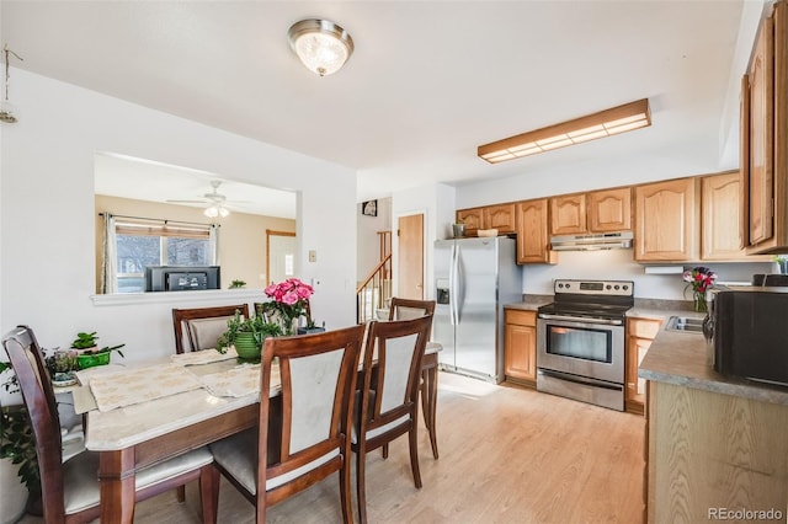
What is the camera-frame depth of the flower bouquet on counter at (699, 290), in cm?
292.2
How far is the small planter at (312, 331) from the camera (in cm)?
213.0
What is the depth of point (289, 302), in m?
1.917
